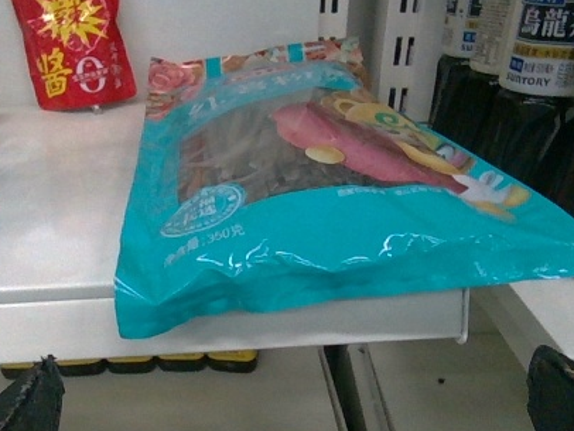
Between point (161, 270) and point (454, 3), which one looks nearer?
point (161, 270)

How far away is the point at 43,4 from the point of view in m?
0.493

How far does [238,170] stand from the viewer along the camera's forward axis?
300 mm

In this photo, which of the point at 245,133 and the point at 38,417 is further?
the point at 245,133

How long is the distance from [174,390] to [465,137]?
15.77 inches

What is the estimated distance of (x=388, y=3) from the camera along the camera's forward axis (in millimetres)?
565

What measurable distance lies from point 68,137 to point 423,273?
1.088ft

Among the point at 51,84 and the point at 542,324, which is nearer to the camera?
the point at 542,324

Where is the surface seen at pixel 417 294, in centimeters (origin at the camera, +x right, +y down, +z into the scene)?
(5.8, 3.6, 25.5)

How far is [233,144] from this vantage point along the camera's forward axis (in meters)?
0.336

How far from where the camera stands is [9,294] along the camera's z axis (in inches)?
9.89

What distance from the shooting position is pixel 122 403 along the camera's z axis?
59.8 centimetres

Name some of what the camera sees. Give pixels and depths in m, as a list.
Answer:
- red spouted pouch (65, 19): 0.499 m
- teal plastic snack bag (341, 187): 0.262 m
- white shelf (31, 287): 0.252 m

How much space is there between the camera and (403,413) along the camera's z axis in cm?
60.7

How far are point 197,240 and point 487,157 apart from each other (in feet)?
0.956

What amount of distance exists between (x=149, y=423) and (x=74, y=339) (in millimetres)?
365

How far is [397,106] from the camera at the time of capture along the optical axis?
0.610m

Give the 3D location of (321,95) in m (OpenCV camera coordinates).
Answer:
(0.022, -0.077, 0.374)
